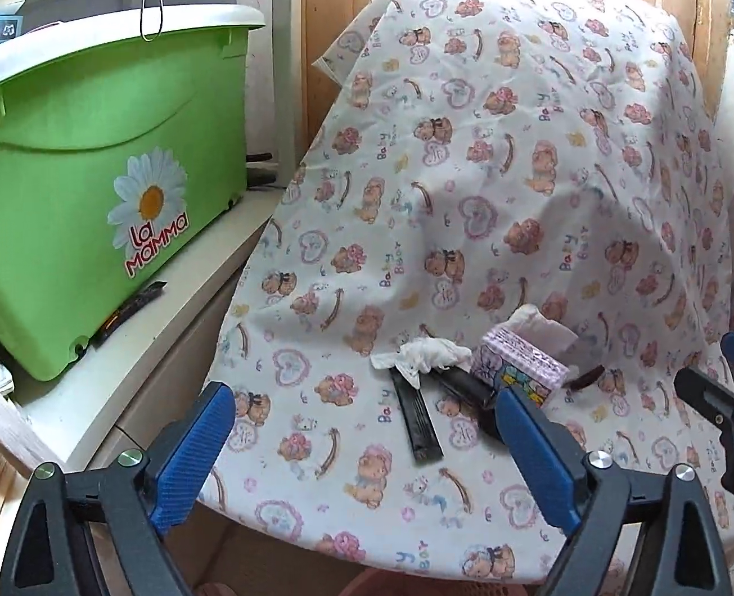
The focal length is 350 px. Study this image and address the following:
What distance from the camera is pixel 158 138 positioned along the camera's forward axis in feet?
0.853

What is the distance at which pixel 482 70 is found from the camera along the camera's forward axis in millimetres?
272

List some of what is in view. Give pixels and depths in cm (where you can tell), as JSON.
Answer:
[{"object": "small lilac carton", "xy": [520, 364], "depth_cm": 23.4}, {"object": "bear-print cloth", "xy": [477, 139], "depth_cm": 27.5}, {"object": "green lidded bin", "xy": [72, 184]}, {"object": "crumpled white tissue", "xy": [424, 356], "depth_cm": 27.2}, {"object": "dark brown wrapper", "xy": [584, 378], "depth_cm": 26.2}]

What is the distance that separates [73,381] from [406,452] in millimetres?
300

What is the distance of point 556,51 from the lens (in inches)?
9.86

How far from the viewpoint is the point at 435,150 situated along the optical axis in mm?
293

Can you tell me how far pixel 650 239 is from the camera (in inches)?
8.95

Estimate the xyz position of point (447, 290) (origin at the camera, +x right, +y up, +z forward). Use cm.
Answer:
(7.0, 0.6, 29.4)

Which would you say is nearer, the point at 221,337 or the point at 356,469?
the point at 356,469

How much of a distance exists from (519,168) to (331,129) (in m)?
0.201

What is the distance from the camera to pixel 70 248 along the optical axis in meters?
0.202

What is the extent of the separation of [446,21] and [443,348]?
13.52 inches

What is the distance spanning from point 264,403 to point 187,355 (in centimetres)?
13.3

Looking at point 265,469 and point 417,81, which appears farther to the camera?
point 417,81

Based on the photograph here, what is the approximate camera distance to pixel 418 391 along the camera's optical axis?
269 millimetres

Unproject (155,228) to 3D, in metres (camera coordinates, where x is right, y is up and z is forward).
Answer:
(-0.219, 0.071, 0.305)

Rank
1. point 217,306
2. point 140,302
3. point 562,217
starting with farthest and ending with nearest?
1. point 217,306
2. point 140,302
3. point 562,217

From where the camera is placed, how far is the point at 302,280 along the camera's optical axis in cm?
32.7
